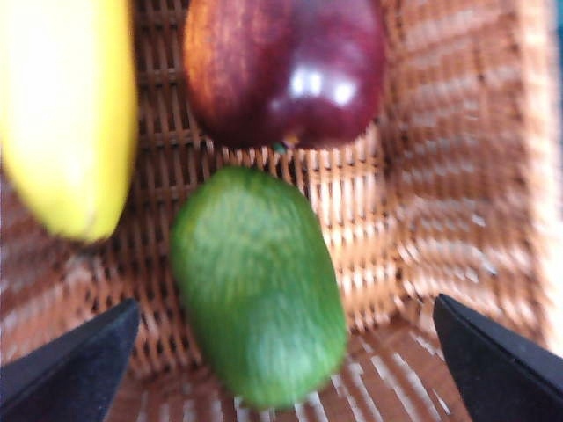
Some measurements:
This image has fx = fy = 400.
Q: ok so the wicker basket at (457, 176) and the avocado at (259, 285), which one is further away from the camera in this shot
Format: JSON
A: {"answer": "wicker basket"}
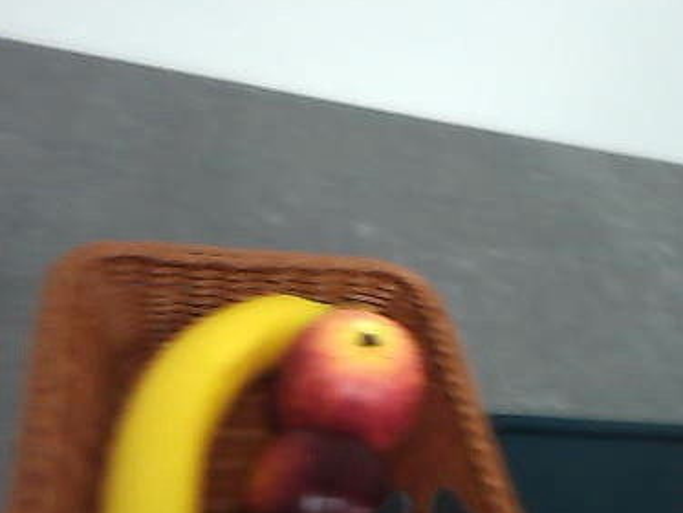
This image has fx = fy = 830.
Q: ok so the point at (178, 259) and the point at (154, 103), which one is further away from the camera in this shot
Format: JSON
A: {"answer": "point at (154, 103)"}
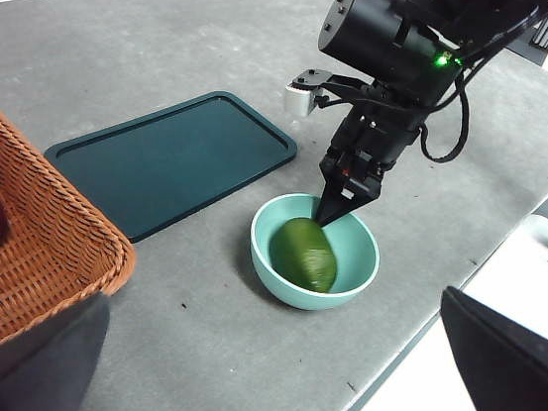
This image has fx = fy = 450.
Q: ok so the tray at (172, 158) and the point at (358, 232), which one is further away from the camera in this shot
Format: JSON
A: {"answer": "tray at (172, 158)"}
